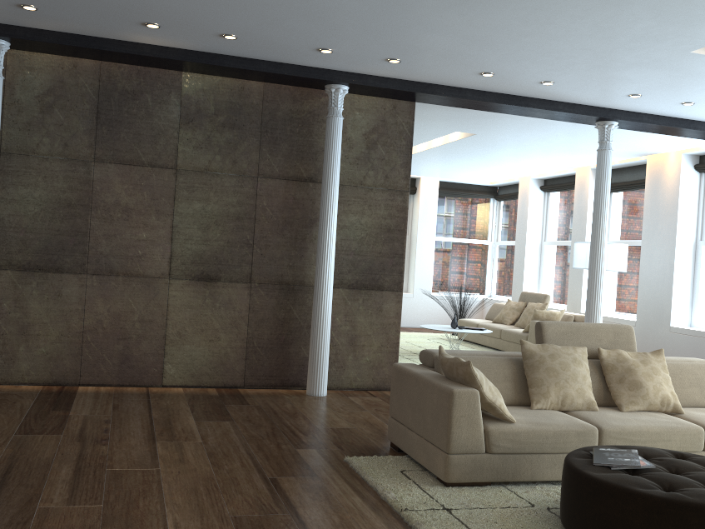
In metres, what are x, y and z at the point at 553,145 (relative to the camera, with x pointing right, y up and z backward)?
(2.71, 1.60, -9.98)

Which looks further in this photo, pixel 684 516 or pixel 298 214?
pixel 298 214

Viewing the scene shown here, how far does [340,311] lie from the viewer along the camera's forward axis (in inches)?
284

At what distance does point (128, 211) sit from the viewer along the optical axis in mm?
6620

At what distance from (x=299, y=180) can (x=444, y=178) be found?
818cm

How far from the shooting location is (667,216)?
33.4ft

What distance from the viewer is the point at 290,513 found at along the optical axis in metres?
3.71

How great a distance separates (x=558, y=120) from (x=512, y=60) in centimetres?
198

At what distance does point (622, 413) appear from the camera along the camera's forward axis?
4.93m

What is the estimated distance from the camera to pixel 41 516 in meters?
3.43

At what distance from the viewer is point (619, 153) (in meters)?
10.3

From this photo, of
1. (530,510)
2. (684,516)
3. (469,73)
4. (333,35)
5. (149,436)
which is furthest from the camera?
(469,73)

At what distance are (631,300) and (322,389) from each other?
6356 mm

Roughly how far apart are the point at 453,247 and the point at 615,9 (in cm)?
1065

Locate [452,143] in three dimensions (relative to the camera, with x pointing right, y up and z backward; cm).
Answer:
(140, 169, -1037)

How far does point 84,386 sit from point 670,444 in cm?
478

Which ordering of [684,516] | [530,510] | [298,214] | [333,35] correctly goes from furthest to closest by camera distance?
[298,214] → [333,35] → [530,510] → [684,516]

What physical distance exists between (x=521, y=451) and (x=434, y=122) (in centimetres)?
530

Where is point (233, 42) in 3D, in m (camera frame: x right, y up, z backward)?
(-0.97, 1.82, -6.00)

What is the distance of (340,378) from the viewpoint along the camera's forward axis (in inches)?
285

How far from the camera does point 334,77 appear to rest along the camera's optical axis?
6.70m

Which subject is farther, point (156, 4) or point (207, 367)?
point (207, 367)
